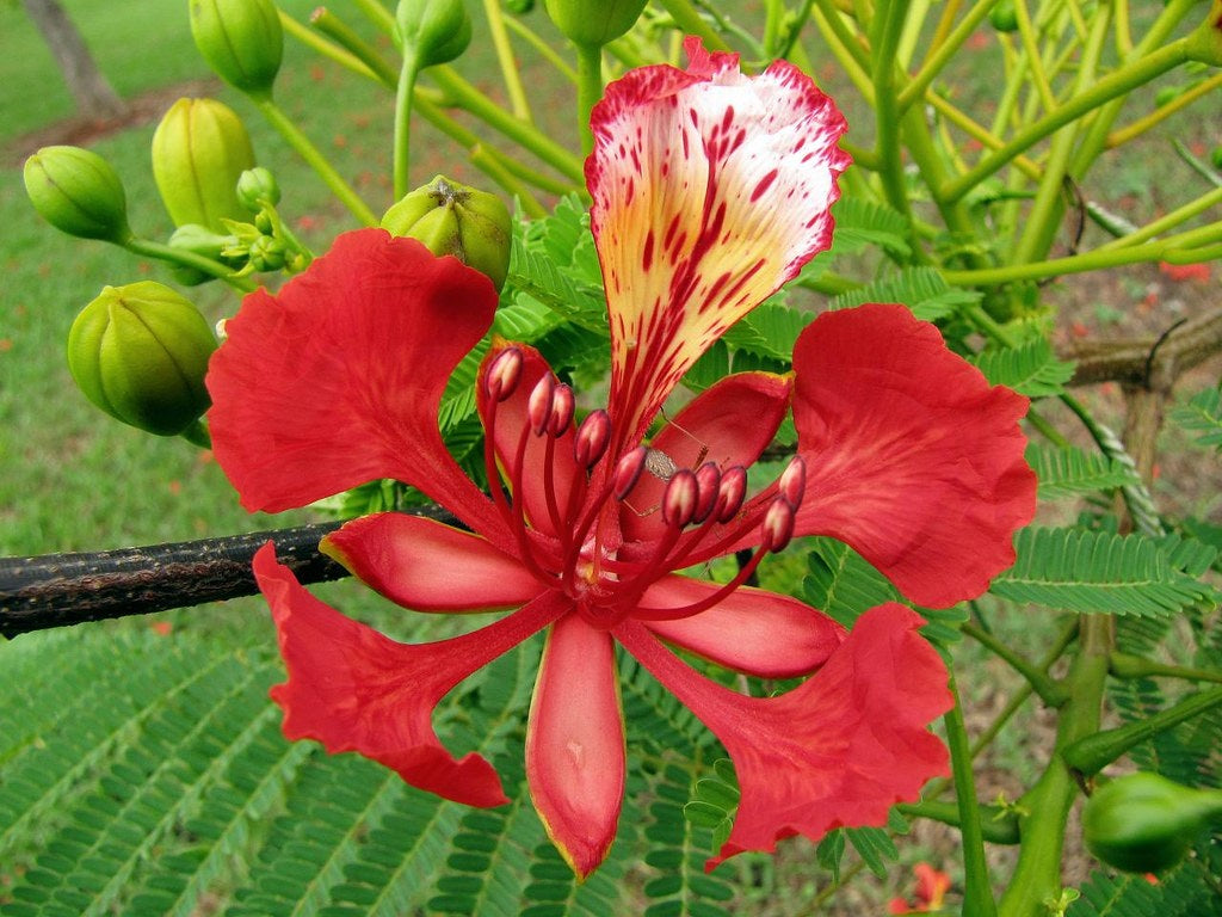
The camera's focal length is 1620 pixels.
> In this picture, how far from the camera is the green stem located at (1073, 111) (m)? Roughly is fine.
0.26 meters
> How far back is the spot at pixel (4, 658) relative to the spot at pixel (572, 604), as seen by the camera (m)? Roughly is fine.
0.11 meters
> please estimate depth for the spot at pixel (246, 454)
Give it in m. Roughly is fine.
0.20 meters
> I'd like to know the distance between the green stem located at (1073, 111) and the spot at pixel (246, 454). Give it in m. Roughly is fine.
0.14 meters
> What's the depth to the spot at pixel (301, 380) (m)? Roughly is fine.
0.21 meters
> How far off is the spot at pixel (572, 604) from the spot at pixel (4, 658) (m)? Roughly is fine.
0.16 meters
